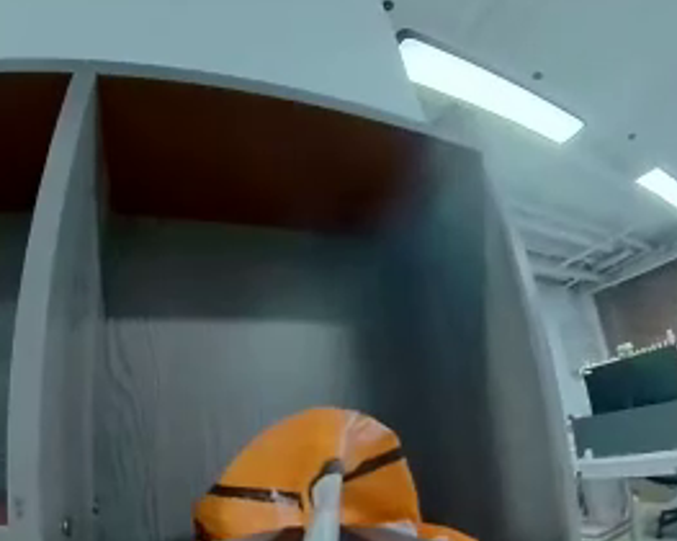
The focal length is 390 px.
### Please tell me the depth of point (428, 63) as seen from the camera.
About 156.5 centimeters from the camera.

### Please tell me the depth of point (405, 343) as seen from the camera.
About 33.1 centimeters from the camera.

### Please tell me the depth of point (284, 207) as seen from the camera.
About 30.7 centimeters from the camera.

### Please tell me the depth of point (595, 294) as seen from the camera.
About 481.8 centimeters from the camera.

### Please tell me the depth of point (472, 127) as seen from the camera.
About 29.4 centimeters from the camera.

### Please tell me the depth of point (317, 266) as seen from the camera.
About 33.0 centimeters from the camera.

